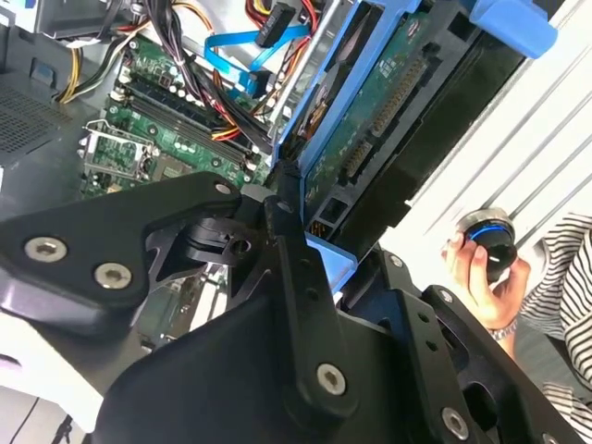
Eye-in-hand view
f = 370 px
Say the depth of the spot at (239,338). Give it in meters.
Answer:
roughly 0.070 metres
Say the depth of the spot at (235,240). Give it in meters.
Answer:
roughly 0.109 metres
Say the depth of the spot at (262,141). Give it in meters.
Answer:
roughly 0.322 metres
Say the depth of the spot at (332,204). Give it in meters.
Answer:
roughly 0.123 metres
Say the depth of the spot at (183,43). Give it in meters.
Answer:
roughly 0.361 metres
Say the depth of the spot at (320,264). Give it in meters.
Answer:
roughly 0.092 metres
